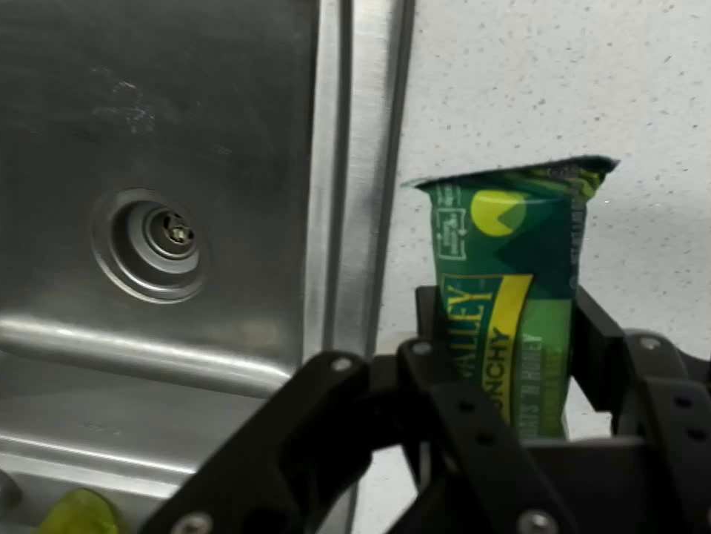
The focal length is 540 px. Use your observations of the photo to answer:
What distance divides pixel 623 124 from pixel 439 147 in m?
0.100

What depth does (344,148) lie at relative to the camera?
0.320m

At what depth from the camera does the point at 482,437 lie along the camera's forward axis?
89 mm

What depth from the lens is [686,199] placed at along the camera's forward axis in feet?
0.954

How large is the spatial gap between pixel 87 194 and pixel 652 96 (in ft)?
1.514

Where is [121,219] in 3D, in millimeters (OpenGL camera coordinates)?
(-214, 43, -520)

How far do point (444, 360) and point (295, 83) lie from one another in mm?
356

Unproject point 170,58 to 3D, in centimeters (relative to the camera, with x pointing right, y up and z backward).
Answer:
(-14.4, 16.3, -44.2)

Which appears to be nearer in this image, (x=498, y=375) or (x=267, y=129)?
(x=498, y=375)

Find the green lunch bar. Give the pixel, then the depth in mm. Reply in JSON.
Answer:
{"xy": [505, 245], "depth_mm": 137}

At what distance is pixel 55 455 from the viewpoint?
1.620ft

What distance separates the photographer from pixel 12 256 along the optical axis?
555mm

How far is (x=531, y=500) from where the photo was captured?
73mm

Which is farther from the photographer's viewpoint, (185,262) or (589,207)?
(185,262)

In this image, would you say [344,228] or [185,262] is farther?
[185,262]

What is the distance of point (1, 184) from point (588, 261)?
0.507 metres

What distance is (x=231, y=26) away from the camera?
42.2 cm

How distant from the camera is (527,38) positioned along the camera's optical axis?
10.81 inches
